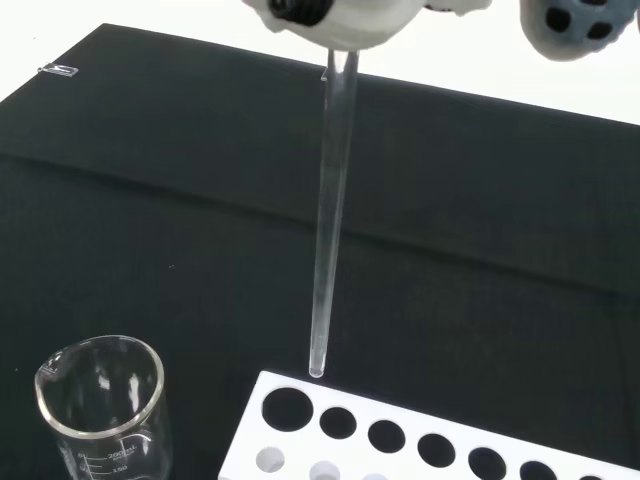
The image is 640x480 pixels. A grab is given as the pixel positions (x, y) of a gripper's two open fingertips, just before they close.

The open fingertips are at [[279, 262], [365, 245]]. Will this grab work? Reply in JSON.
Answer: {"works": true}

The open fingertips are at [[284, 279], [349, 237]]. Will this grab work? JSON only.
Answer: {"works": true}

